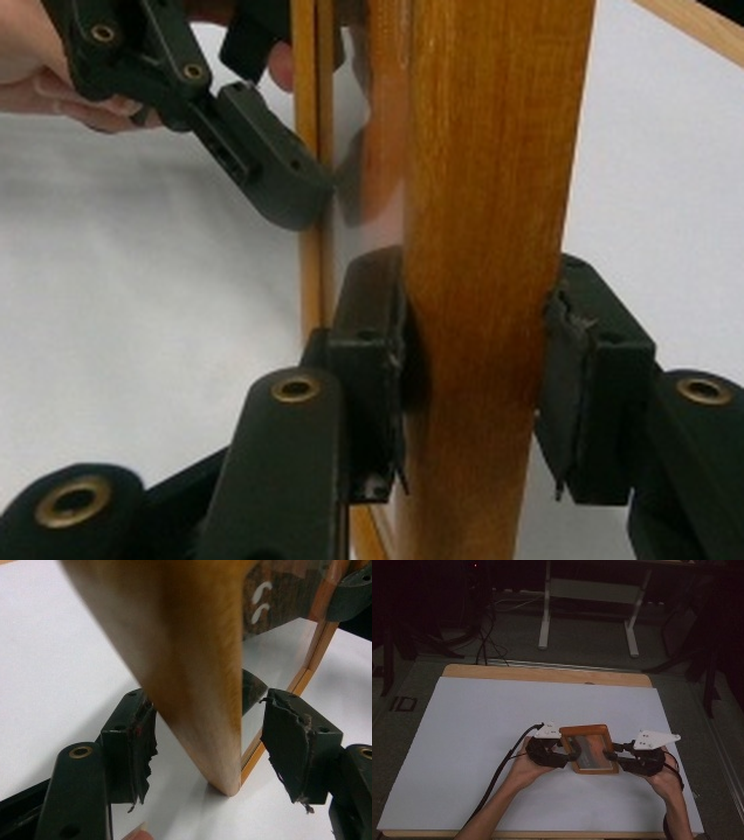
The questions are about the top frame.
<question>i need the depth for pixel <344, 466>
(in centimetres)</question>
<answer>6.3 centimetres, roughly.</answer>
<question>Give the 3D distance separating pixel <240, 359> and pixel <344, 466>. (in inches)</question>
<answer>Approximately 7.0 inches.</answer>
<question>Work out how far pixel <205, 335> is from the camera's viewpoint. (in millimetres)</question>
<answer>That's 241 millimetres.</answer>
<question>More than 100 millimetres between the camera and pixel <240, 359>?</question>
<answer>yes</answer>
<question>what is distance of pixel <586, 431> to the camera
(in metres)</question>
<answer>It's about 0.075 metres away.</answer>
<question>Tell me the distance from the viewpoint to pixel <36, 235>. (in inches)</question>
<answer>10.9 inches or so.</answer>
